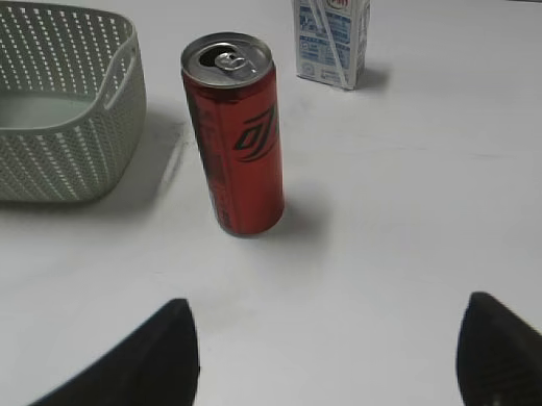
(1) does the red can at (227, 68) fall within 0.4 meters of gripper tips
Solution: yes
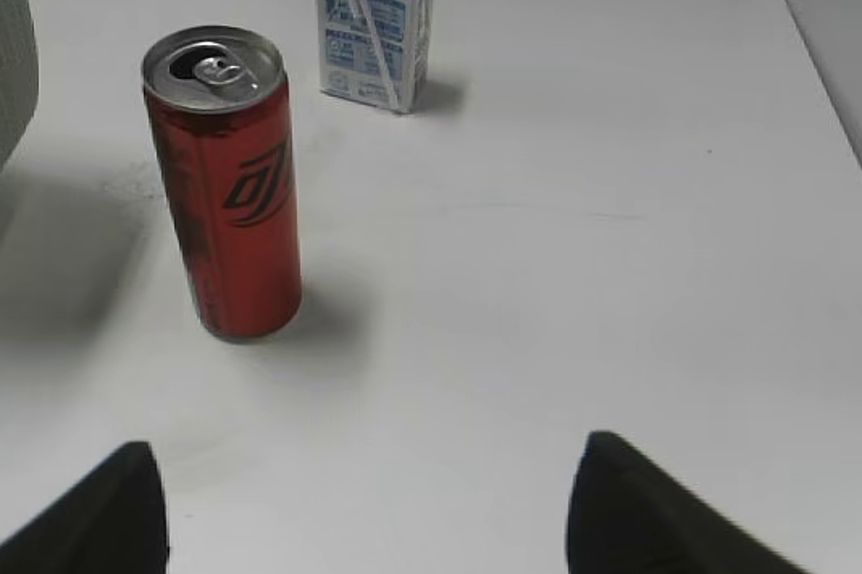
(2) does the red can at (217, 87) fall within 0.097 meters of gripper tips
Solution: no
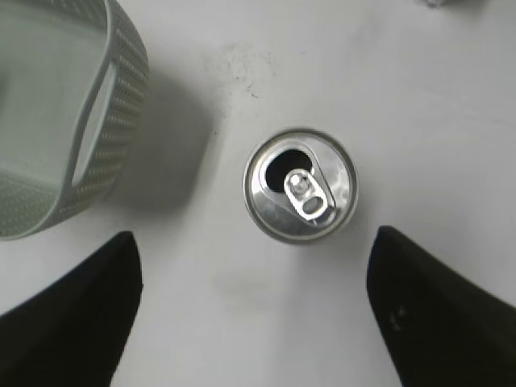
(3) does the pale green basket at (74, 64) fall within 0.3 meters of gripper tips
Solution: yes
